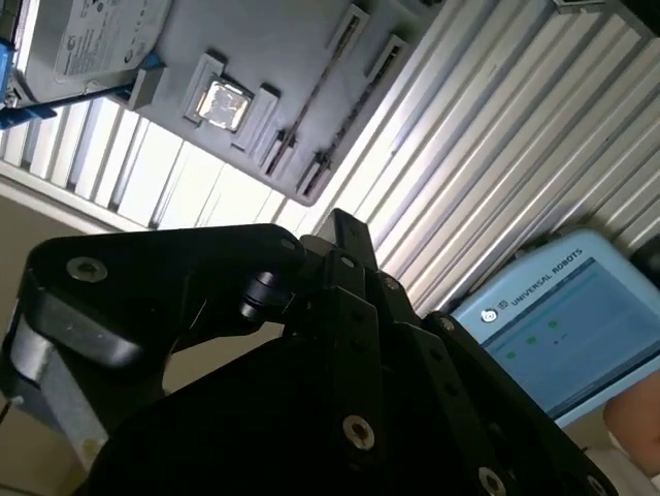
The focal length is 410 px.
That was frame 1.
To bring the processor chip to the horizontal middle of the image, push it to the right.
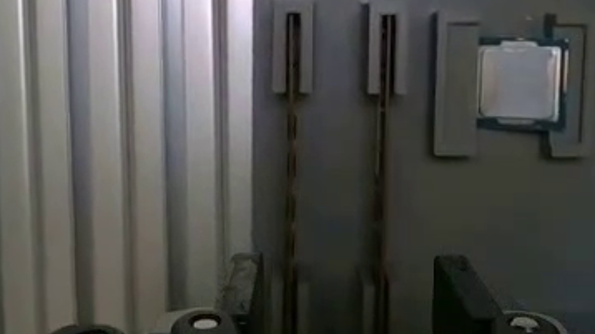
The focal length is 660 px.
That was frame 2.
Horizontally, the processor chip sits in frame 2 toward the right.
